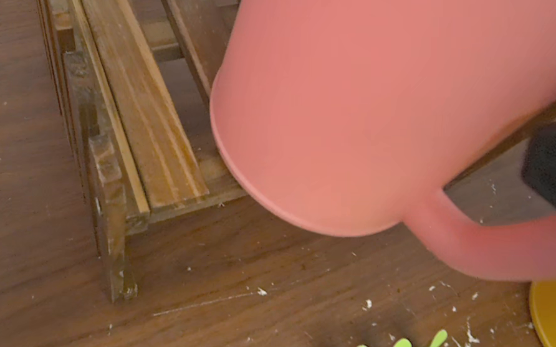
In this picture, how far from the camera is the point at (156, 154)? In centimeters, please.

About 14.4 centimeters.

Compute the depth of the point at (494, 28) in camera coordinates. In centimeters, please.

Roughly 8.6 centimeters.

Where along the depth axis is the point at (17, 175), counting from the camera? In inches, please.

11.5 inches.

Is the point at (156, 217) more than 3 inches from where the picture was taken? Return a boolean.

True

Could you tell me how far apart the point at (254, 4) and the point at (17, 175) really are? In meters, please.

Roughly 0.270 meters in a straight line.

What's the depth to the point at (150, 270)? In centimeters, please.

It's roughly 30.2 centimeters from the lens.

